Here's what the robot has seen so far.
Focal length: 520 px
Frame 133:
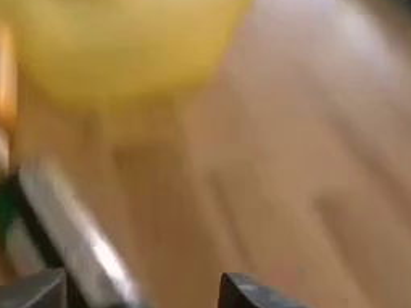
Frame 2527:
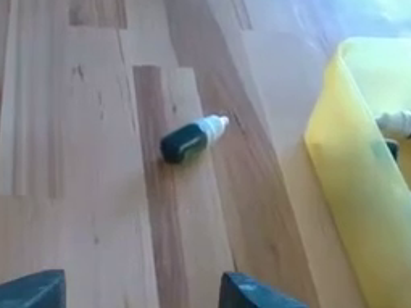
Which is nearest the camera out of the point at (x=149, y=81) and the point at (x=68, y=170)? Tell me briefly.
the point at (x=68, y=170)

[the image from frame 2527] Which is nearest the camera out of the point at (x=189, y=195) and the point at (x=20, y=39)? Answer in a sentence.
The point at (x=189, y=195) is closer to the camera.

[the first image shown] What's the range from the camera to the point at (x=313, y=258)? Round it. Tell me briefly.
Around 24 cm.

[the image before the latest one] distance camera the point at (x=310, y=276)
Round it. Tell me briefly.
Roughly 24 cm from the viewpoint.

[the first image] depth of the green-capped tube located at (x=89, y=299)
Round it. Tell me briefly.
16 cm, roughly.

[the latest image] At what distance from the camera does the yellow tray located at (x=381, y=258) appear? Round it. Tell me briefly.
Roughly 29 cm from the viewpoint.

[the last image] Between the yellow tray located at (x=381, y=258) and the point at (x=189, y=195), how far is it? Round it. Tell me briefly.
Approximately 11 cm.

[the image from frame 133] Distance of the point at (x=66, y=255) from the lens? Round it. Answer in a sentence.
It's 17 cm away.

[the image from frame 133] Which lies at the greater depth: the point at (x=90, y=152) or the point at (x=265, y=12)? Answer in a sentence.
My answer is the point at (x=265, y=12).

